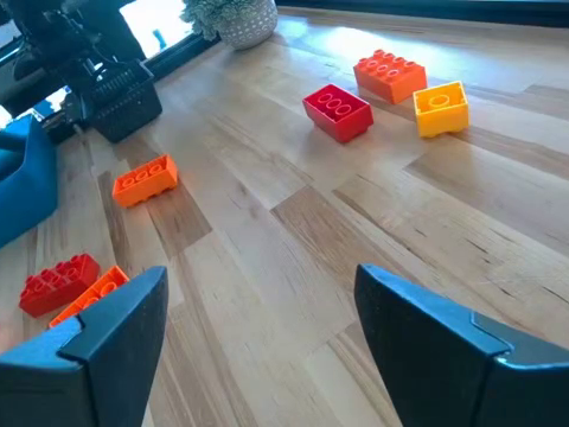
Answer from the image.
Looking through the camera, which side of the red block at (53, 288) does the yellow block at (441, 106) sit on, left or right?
right
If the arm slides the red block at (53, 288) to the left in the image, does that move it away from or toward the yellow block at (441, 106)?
away from
